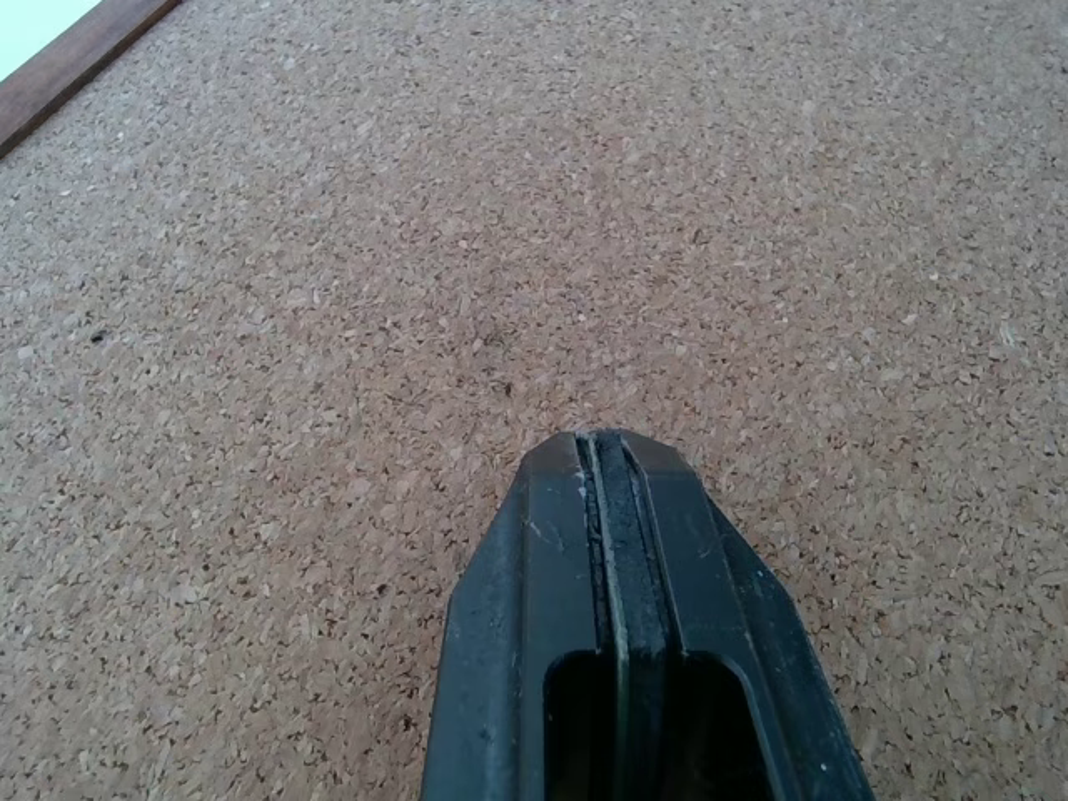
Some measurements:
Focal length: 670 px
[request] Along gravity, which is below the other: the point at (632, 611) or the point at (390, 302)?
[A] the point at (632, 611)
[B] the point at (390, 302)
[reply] [B]
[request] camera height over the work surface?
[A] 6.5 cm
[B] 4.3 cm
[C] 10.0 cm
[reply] [C]
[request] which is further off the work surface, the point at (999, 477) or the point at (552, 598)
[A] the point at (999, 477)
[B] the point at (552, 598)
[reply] [B]
